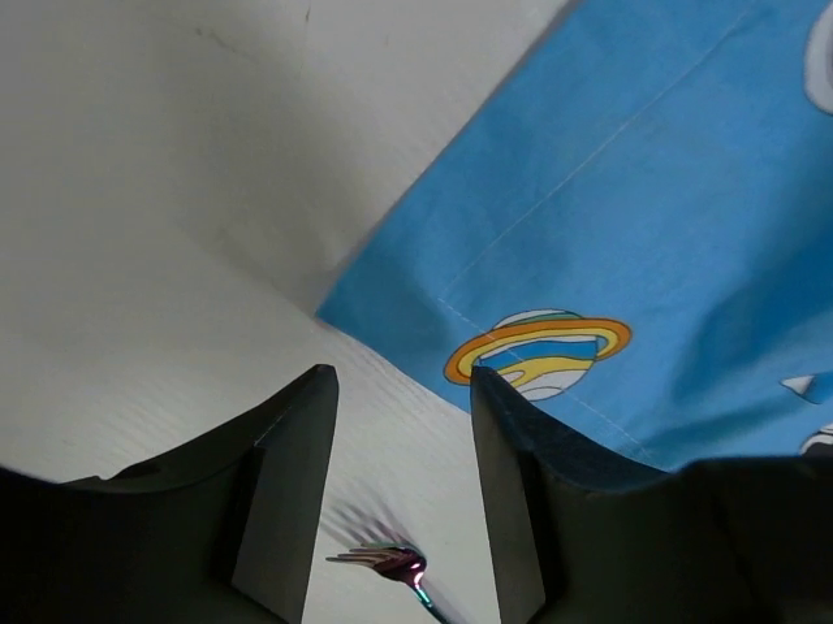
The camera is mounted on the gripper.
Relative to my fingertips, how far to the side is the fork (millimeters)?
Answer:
left 5 mm
